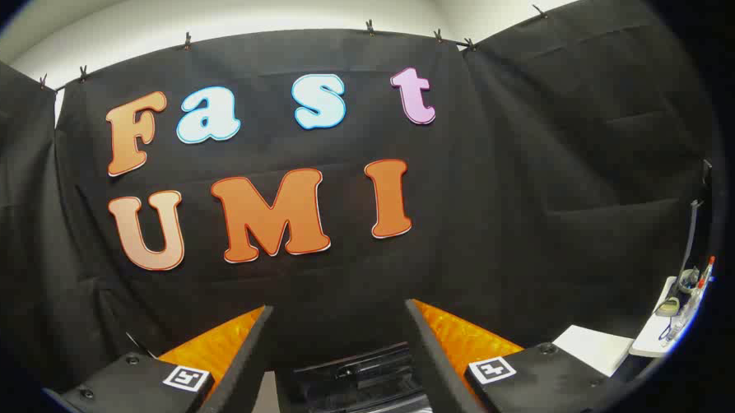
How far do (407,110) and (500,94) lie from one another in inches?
19.65

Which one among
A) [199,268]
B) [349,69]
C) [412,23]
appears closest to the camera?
[199,268]

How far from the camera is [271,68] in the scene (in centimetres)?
83.7

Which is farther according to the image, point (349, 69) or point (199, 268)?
point (349, 69)

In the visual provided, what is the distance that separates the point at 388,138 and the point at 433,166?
0.236 m

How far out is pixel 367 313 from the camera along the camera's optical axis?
967mm

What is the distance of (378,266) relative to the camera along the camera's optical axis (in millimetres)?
990

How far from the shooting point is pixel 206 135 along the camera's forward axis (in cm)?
76.1

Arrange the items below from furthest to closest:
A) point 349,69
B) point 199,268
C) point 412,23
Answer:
point 412,23
point 349,69
point 199,268

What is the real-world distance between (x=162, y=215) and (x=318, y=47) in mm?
979

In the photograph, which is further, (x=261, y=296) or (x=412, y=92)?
(x=412, y=92)

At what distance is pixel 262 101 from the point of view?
0.834 metres

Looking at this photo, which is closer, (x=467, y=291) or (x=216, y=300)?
(x=216, y=300)

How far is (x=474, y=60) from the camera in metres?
1.111

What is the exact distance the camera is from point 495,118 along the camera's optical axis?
110.1cm

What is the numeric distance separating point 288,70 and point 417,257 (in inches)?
39.04

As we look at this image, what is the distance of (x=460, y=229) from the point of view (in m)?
1.102

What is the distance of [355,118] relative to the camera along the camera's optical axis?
0.966 metres

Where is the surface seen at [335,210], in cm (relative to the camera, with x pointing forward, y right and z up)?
(93.6, -11.3, -1.5)

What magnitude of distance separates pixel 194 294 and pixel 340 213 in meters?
0.652

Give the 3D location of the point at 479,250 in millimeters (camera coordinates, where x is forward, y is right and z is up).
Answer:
(1126, 517, -234)

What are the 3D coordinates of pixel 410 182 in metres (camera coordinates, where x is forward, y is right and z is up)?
(1.046, 0.172, 0.109)

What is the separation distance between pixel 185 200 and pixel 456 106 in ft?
4.054
